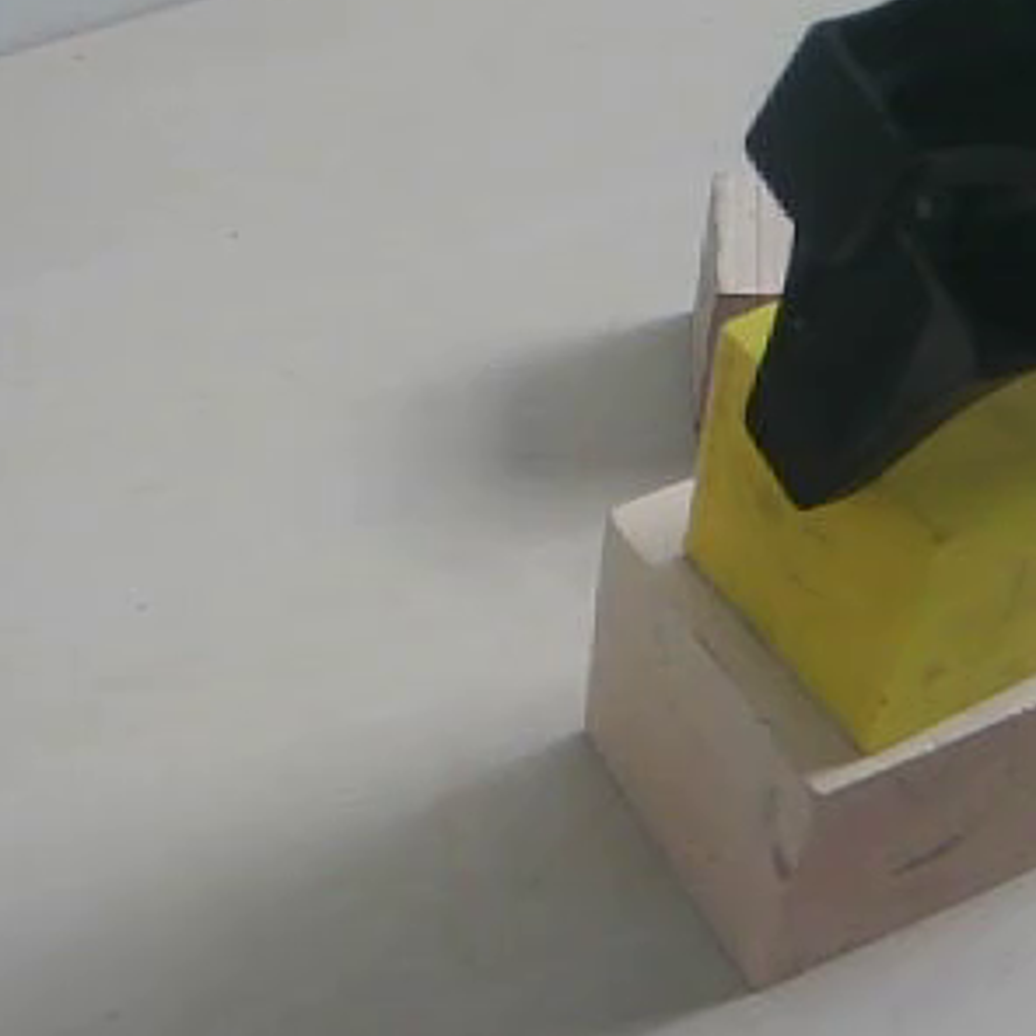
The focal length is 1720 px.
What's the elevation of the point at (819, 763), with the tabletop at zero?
roughly 8 cm
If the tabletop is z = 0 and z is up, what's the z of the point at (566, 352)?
roughly 0 cm
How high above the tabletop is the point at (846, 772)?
roughly 8 cm
